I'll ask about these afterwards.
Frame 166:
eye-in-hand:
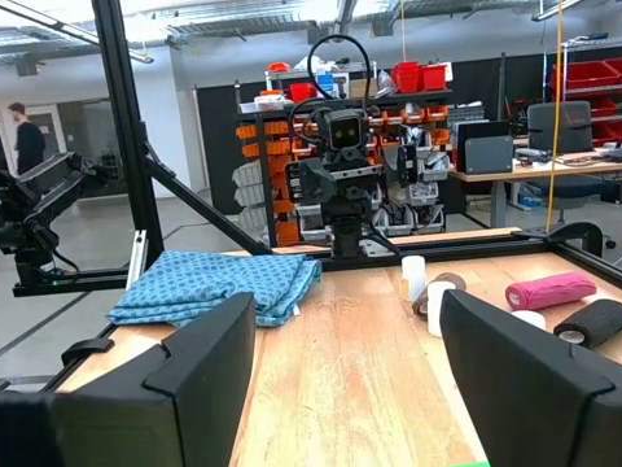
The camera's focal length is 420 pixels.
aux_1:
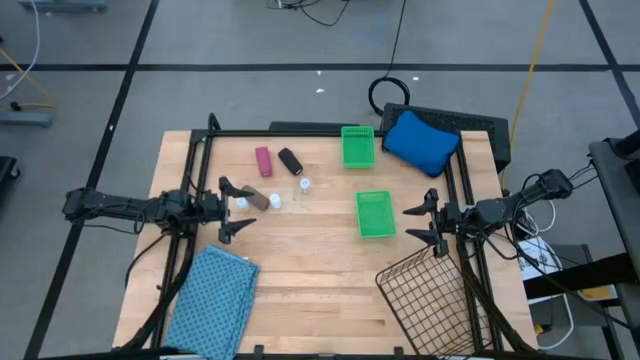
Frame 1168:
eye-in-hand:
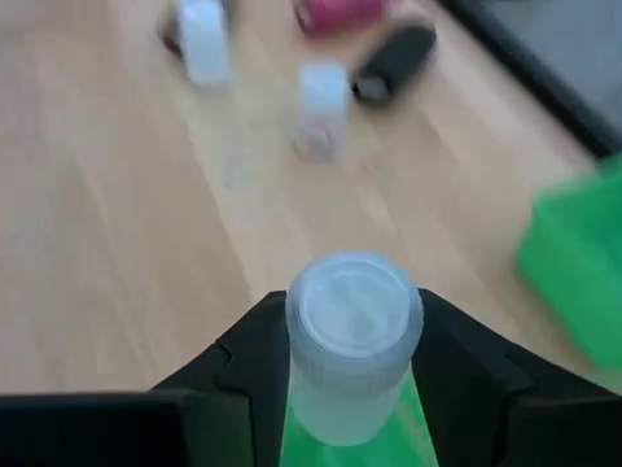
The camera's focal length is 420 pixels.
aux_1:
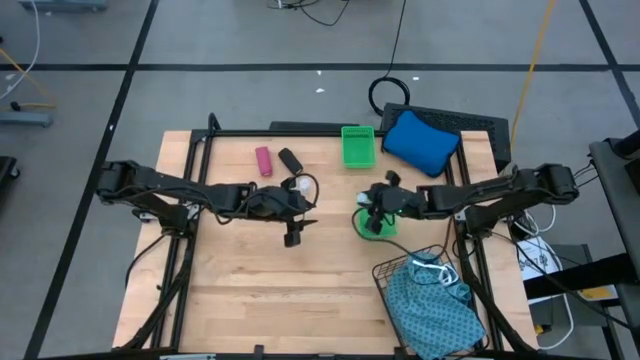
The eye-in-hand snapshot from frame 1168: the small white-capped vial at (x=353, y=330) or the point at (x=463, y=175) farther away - The point at (x=463, y=175)
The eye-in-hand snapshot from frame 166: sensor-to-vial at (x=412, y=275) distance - 2 feet
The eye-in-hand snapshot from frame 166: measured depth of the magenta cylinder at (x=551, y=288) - 2 feet
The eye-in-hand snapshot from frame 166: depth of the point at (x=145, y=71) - 17 feet
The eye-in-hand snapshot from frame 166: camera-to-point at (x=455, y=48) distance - 16 feet
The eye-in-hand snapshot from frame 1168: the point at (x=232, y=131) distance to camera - 1 foot
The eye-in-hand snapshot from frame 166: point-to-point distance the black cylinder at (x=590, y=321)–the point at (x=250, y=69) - 17 feet
